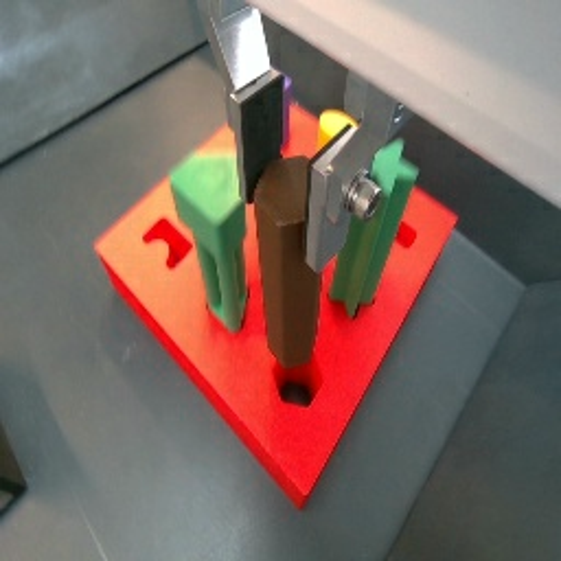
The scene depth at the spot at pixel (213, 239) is 18.0 cm.
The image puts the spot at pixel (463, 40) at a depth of 5.8 cm.
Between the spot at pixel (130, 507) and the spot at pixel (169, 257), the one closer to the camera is the spot at pixel (130, 507).
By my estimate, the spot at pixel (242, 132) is 13.7 cm from the camera.
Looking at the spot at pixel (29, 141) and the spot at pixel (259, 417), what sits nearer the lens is the spot at pixel (259, 417).
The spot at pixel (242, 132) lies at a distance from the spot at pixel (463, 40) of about 9.2 cm.
